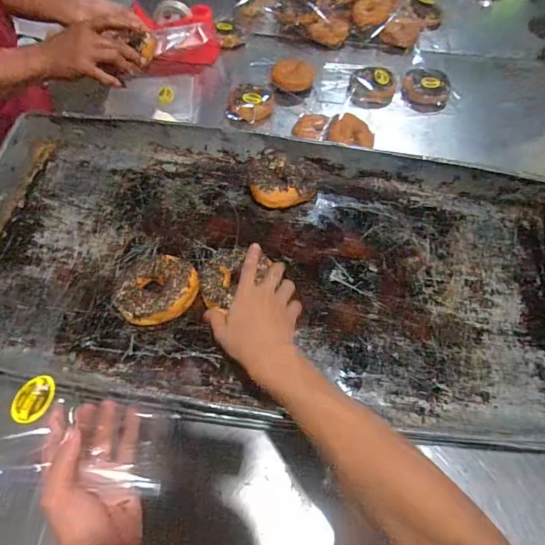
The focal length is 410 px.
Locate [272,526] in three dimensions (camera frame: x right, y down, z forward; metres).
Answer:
(0.000, 0.321, 0.516)

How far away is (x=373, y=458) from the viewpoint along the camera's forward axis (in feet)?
1.07

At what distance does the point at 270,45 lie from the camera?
102.8 cm

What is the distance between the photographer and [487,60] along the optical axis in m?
0.99

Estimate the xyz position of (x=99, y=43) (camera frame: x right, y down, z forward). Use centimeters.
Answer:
(-26.3, -34.7, 61.8)

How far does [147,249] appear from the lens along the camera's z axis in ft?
1.87

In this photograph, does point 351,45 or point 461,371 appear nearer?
point 461,371

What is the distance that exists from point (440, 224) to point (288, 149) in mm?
258

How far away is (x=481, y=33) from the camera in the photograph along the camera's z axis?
1.02m

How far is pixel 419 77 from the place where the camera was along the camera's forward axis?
0.91 metres

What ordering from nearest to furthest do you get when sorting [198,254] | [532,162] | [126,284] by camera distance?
[126,284]
[198,254]
[532,162]

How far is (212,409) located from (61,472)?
0.15 metres

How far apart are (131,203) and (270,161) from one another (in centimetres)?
21.5

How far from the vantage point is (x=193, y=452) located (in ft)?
1.78

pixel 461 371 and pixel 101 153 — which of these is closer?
pixel 461 371

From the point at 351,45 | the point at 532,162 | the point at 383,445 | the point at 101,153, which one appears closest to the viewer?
the point at 383,445

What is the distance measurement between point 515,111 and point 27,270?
102.1 cm

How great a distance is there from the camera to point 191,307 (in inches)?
20.22

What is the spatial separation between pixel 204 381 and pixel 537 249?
0.52 m

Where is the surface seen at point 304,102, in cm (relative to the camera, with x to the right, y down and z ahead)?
(7.2, -38.1, 91.1)

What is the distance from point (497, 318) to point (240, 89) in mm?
669

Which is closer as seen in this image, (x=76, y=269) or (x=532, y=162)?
(x=76, y=269)

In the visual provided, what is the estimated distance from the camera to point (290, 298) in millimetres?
477
